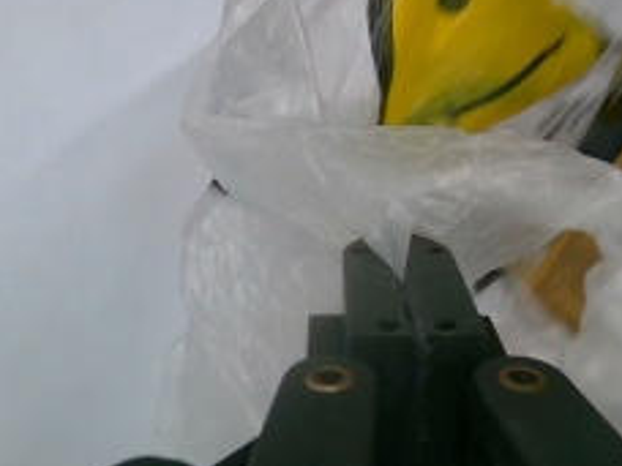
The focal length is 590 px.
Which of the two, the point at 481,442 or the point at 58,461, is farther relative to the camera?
the point at 58,461

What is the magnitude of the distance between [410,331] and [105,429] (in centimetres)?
11.4

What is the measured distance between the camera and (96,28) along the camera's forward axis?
0.900 feet

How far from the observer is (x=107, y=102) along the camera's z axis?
0.798ft

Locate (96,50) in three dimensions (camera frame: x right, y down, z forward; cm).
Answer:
(-9.3, -8.0, 26.4)

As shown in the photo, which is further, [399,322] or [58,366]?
[58,366]

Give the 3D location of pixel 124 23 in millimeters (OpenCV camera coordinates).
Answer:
(-85, -97, 277)

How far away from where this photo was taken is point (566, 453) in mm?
58

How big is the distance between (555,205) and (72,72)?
0.210 metres

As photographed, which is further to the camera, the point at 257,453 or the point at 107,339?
the point at 107,339

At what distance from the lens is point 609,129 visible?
12.6 cm

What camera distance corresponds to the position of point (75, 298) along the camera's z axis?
187 mm

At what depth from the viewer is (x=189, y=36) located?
274 millimetres

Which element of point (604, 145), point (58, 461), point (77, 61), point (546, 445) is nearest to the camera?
point (546, 445)

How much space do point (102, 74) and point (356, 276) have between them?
19.4 cm

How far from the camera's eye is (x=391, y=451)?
3.10 inches

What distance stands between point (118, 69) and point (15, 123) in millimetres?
48

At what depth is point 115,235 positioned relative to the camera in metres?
0.202

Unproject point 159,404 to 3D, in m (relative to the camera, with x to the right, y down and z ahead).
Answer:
(-0.042, 0.048, 0.168)

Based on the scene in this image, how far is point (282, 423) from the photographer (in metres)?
0.065

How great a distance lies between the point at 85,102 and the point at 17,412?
0.129m

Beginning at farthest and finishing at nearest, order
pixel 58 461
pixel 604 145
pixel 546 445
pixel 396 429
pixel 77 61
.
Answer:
pixel 77 61, pixel 58 461, pixel 604 145, pixel 396 429, pixel 546 445

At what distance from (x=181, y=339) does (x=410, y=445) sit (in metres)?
0.113
